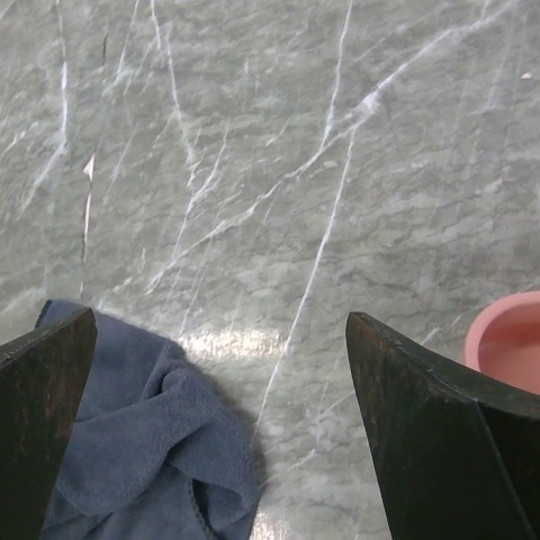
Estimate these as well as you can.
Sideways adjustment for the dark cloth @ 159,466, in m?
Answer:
0.039 to the left
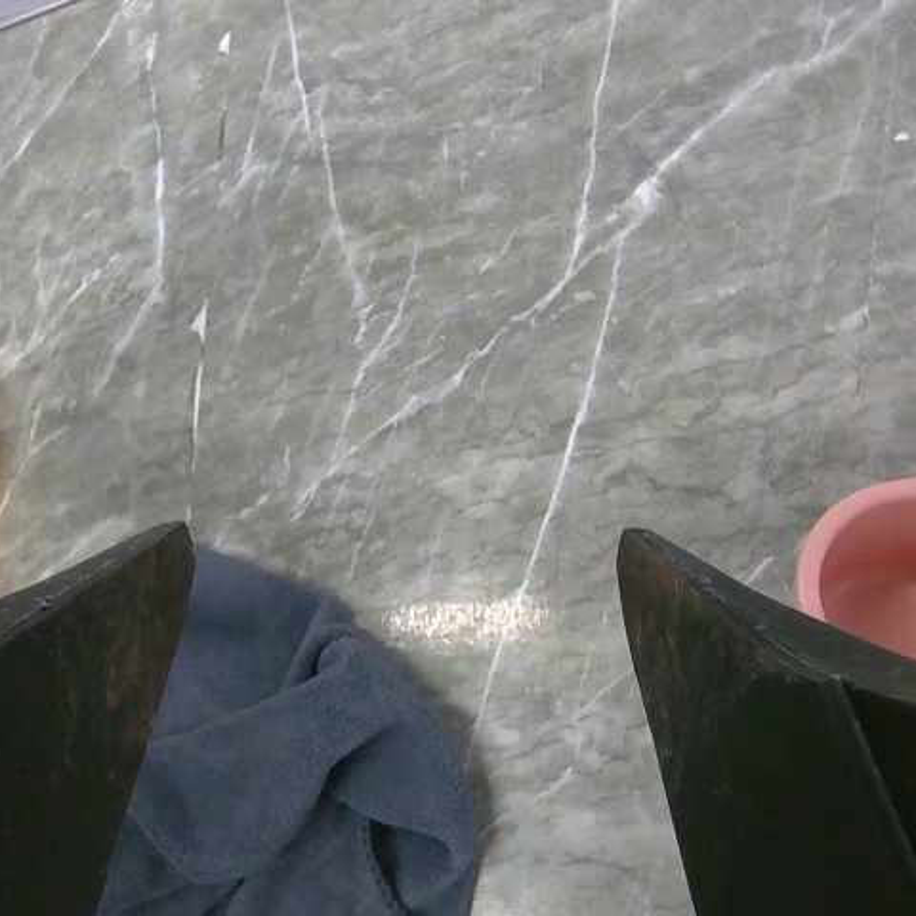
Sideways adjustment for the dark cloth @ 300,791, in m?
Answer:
0.040 to the left
